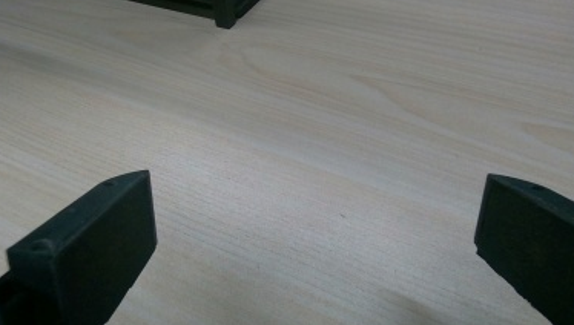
Operator: Tell me how far into the scene pixel column 350, row 13 sits, measured from the camera. No need to be exact. Say it as you would aloud.
Robot: two hundred ninety-two millimetres
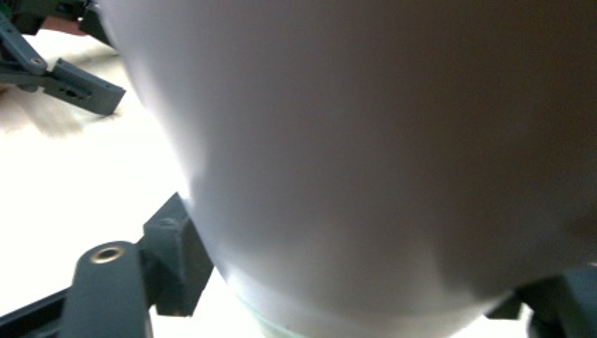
Operator: Tell me how far into the scene pixel column 28, row 211 sits, measured from the camera. No need to be exact. Say it as you would aloud.
Robot: one hundred eighty millimetres
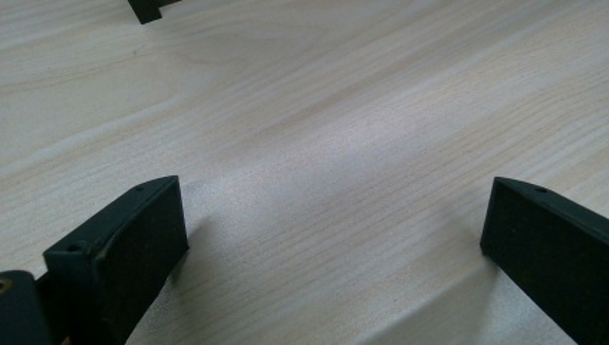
Operator: Tell me how far into the scene pixel column 418, row 308 sits, measured from the camera. No need to be exact. Say it as you would aloud.
Robot: one hundred seven millimetres
